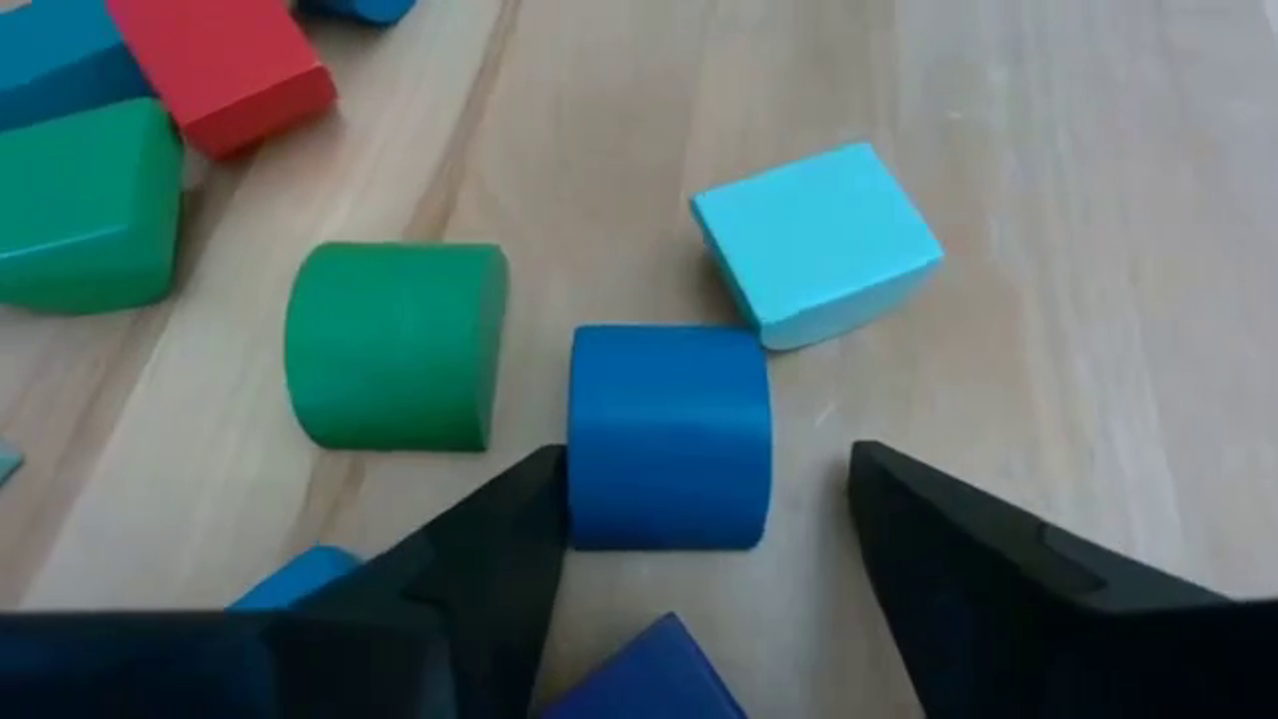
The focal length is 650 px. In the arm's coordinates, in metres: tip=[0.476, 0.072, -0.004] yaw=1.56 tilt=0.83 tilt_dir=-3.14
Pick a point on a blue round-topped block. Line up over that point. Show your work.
Blue round-topped block: at (669, 434)
Where the gripper would land: (703, 472)
Gap right in the picture ≈ -0.007 m
Gap up in the picture ≈ 0.000 m
Picture right, in the arm's axes = (cos(yaw), sin(yaw)) = (cos(1.56), sin(1.56)) = (0.011, 1.000)
Picture up, in the arm's axes = (-sin(yaw), cos(yaw)) = (-1.000, 0.011)
Move = gap right · picture right + gap up · picture up = -0.007 · (0.011, 1.000) + 0.000 · (-1.000, 0.011) = (0.000, -0.007) m
Goal = tip + move = (0.476, 0.072) + (0.000, -0.007) = (0.476, 0.065) m
Distance to move = √(0.000² + (-0.007)²) = 0.007 m
Lined up to begin with (within 0.02 m)? 0.007 < 0.02, so yes
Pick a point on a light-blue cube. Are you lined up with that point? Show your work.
Light-blue cube: at (817, 238)
Where the gripper would land: (703, 472)
Gap right in the picture ≈ 0.020 m
Gap up in the picture ≈ 0.035 m
Picture right, in the arm's axes = (cos(yaw), sin(yaw)) = (cos(1.56), sin(1.56)) = (0.011, 1.000)
Picture up, in the arm's axes = (-sin(yaw), cos(yaw)) = (-1.000, 0.011)
Move = gap right · picture right + gap up · picture up = 0.020 · (0.011, 1.000) + 0.035 · (-1.000, 0.011) = (-0.035, 0.020) m
Goal = tip + move = (0.476, 0.072) + (-0.035, 0.020) = (0.441, 0.092) m
Distance to move = √((-0.035)² + 0.020²) = 0.040 m
Lined up (within 0.02 m)? 0.040 ≥ 0.02, so no
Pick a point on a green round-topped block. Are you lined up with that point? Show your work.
Green round-topped block: at (392, 370)
Where the gripper would land: (703, 472)
Gap right in the picture ≈ -0.050 m
Gap up in the picture ≈ 0.011 m
Picture right, in the arm's axes = (cos(yaw), sin(yaw)) = (cos(1.56), sin(1.56)) = (0.011, 1.000)
Picture up, in the arm's axes = (-sin(yaw), cos(yaw)) = (-1.000, 0.011)
Move = gap right · picture right + gap up · picture up = -0.050 · (0.011, 1.000) + 0.011 · (-1.000, 0.011) = (-0.012, -0.050) m
Goal = tip + move = (0.476, 0.072) + (-0.012, -0.050) = (0.464, 0.022) m
Distance to move = √((-0.012)² + (-0.050)²) = 0.051 m
Lined up (within 0.02 m)? 0.051 ≥ 0.02, so no
